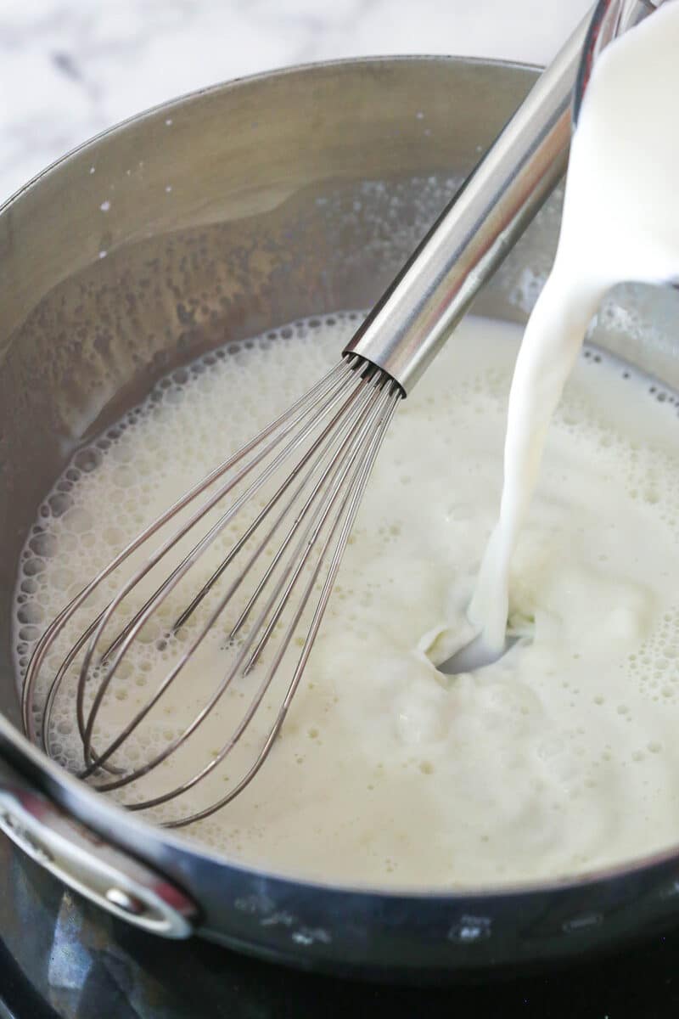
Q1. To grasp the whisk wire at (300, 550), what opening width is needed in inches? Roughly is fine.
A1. 2 inches

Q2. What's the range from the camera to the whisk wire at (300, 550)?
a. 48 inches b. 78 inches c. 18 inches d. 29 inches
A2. c. 18 inches

